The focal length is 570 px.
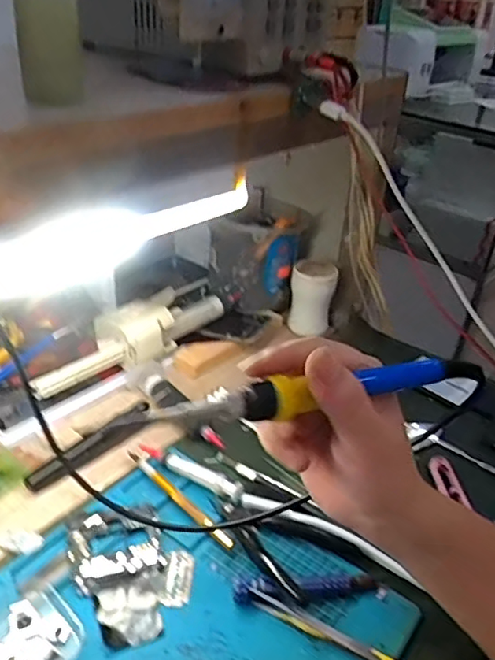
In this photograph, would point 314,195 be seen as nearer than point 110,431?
No

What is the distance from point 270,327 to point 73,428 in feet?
0.864

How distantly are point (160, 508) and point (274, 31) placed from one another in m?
0.395

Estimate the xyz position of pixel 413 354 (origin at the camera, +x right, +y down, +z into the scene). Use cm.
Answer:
(21.1, 3.1, 72.3)

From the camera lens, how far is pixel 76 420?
0.560 metres

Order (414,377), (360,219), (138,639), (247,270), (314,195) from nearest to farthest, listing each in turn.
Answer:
(414,377)
(138,639)
(360,219)
(247,270)
(314,195)

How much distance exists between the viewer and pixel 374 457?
283 millimetres

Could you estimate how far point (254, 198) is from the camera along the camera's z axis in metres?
0.750

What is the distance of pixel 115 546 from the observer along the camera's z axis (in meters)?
0.428

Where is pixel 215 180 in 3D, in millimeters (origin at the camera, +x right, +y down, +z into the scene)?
(-24, -111, 430)

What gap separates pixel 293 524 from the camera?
45.1 centimetres

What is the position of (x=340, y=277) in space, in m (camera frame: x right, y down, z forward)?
(0.116, -0.065, 0.714)

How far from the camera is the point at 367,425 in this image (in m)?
0.276

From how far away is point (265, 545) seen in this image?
44.0 centimetres

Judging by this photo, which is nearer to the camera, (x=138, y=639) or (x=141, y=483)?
(x=138, y=639)

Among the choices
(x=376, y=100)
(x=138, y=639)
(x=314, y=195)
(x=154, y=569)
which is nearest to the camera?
(x=138, y=639)

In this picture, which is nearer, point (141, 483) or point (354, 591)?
point (354, 591)

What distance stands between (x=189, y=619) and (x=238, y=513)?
9.1cm

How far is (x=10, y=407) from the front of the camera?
56.6 centimetres

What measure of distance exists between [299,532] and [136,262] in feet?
1.781

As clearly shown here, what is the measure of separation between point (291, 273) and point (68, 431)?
1.038ft

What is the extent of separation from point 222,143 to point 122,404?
284 millimetres

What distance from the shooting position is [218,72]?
47.3 centimetres
